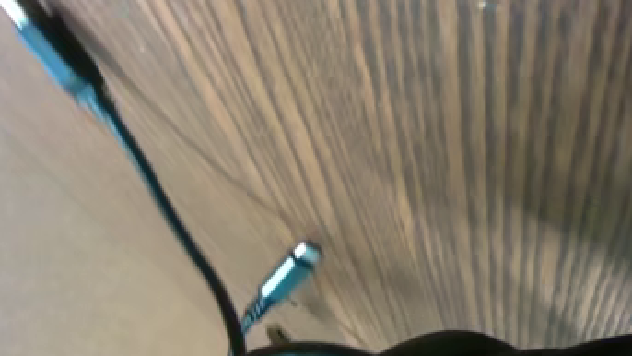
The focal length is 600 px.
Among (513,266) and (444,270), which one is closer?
(513,266)

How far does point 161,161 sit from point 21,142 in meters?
0.327

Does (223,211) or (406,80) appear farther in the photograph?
(223,211)

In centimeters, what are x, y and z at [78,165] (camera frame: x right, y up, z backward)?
(-16.5, 0.8, -43.2)

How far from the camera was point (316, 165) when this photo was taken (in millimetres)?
162

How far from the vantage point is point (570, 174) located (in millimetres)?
97

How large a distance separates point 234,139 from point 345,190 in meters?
0.044

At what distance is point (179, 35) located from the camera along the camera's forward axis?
15.7cm

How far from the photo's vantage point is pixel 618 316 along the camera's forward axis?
0.119 metres

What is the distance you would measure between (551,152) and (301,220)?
0.119 metres

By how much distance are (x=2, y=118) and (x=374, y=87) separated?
0.462 metres

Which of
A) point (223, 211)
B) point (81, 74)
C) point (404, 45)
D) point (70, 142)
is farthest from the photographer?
point (70, 142)

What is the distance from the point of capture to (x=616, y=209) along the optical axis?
0.314 ft

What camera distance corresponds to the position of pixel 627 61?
0.075 m

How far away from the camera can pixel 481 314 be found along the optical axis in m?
0.167

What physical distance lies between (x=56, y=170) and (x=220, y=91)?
1.353ft

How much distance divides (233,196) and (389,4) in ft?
0.492

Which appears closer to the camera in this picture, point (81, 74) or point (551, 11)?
point (551, 11)

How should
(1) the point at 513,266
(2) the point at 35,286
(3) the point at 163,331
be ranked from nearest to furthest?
(1) the point at 513,266 → (2) the point at 35,286 → (3) the point at 163,331

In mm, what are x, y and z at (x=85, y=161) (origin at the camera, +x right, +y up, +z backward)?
(-146, 10, -394)

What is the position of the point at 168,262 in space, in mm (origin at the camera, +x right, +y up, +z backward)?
(-129, -76, -534)

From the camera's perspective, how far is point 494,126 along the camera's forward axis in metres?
0.101

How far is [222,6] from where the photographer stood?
13.1 centimetres
